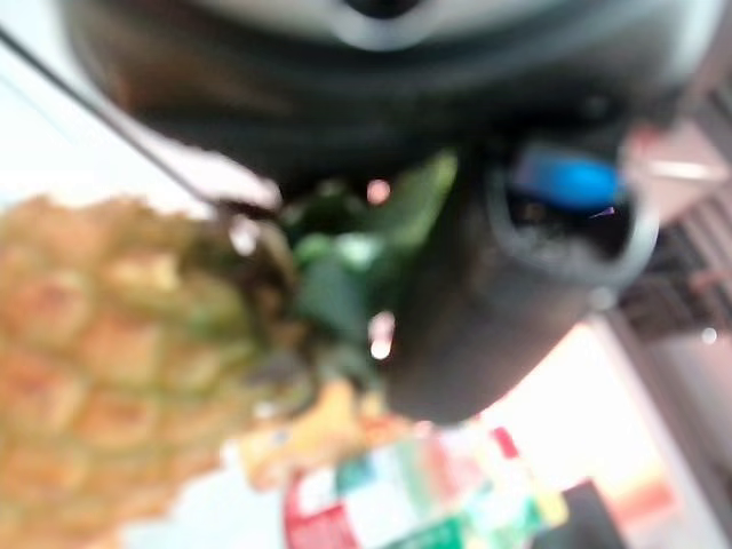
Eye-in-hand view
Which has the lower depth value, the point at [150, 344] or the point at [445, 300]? The point at [445, 300].
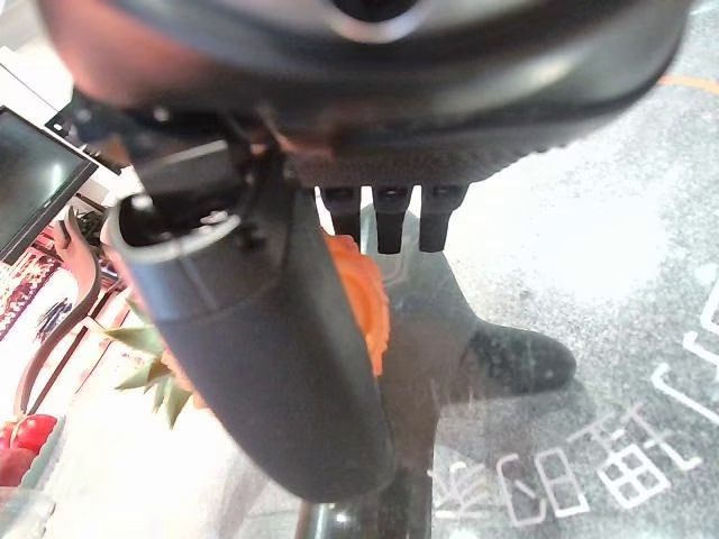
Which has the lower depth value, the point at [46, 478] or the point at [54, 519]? The point at [54, 519].
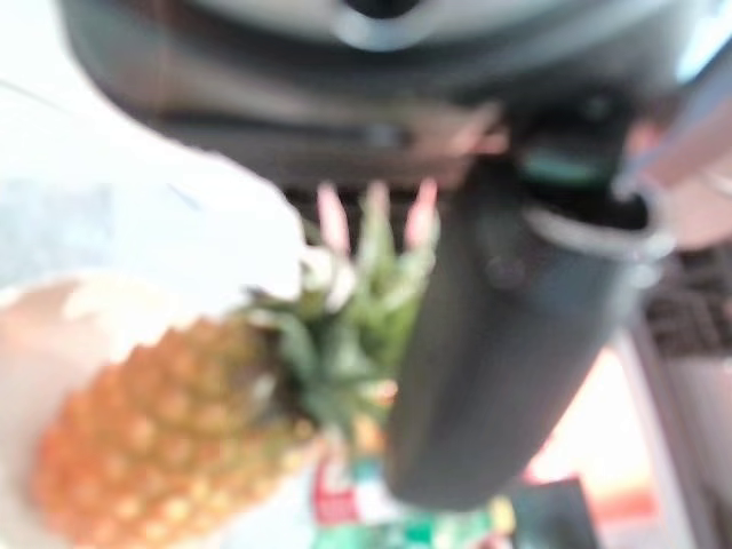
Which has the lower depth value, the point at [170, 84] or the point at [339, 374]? The point at [170, 84].
